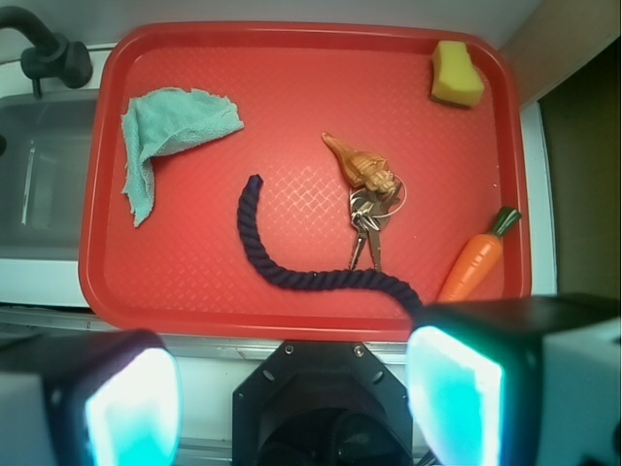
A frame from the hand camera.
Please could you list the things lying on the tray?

Cloth, rope, shell, keys, sponge and carrot.

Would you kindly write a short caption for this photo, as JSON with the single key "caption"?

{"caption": "Assorted household items on a tray beside a sink"}

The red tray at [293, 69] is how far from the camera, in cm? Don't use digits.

thirty-one centimetres

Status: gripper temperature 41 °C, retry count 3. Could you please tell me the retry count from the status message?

The retry count is 3.

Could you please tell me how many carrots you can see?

There is one carrot in view.

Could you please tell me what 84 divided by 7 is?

84 divided by 7 is 12.

